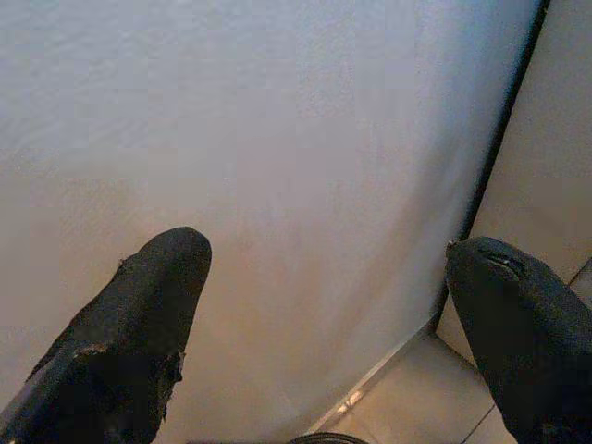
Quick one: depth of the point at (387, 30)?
Looking through the camera, the point at (387, 30) is about 24.4 centimetres away.
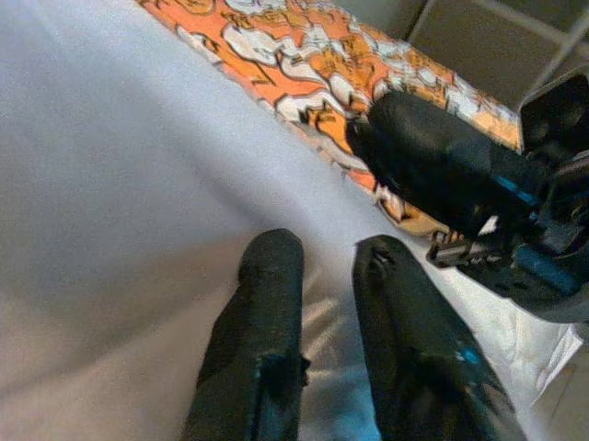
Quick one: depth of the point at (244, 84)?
Looking through the camera, the point at (244, 84) is about 59.2 centimetres away.
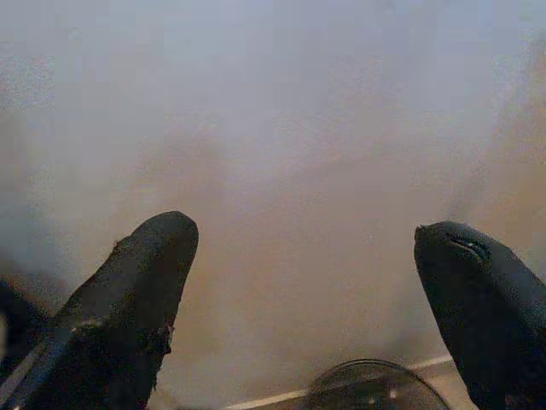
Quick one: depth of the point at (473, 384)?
Looking through the camera, the point at (473, 384) is about 7.3 centimetres away.
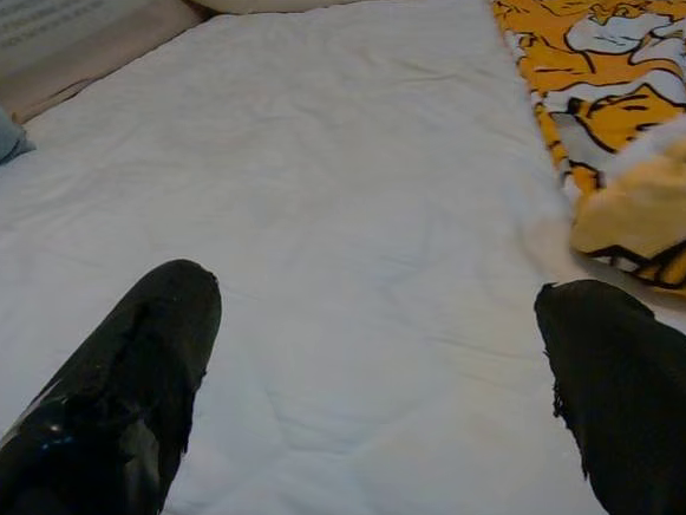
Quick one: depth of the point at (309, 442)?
Looking through the camera, the point at (309, 442) is about 27.3 centimetres away.
